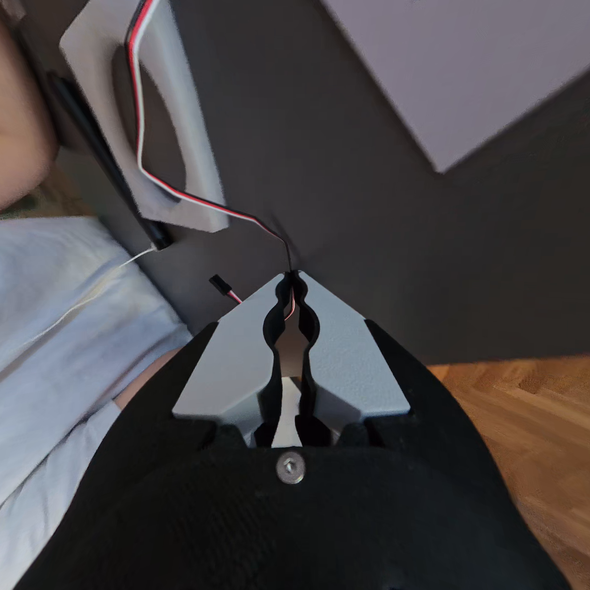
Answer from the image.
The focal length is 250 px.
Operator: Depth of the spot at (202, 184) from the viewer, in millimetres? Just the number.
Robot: 150
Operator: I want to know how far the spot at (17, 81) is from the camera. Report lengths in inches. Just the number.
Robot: 9.2
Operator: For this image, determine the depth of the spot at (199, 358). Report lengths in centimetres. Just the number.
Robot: 8.0
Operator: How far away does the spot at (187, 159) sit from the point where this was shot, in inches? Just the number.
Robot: 5.7
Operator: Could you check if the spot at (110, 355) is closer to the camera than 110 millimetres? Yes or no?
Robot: No
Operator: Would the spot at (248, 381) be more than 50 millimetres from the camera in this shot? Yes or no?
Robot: Yes
